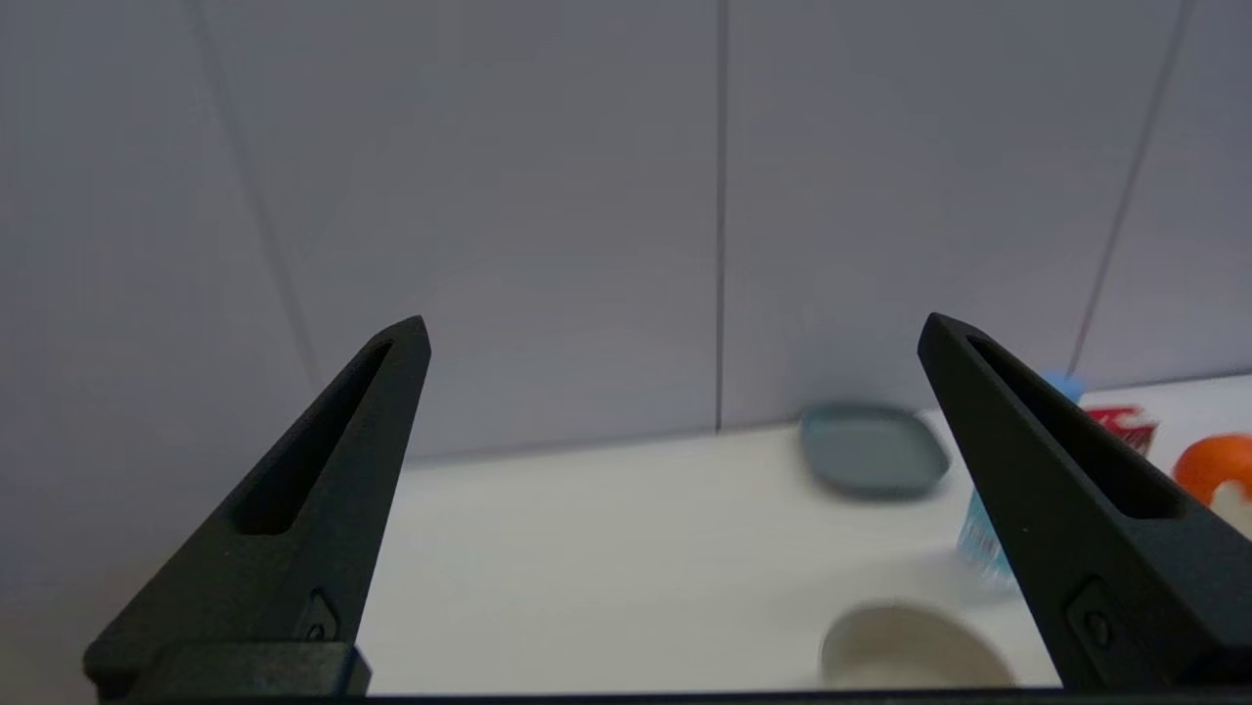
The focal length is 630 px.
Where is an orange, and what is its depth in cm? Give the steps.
Pixel: (1215, 463)
Edge pixels: (1212, 436), (1212, 494)
Span in pixels = 494 - 436 = 58 px
Real span ≈ 4.9 cm
Depth = focal length * real span / span in pixels = 630 * 4.9 / 58 = 53.2 cm
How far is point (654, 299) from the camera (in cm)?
60.9
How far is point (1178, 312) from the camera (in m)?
0.691
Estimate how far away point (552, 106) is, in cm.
50.9
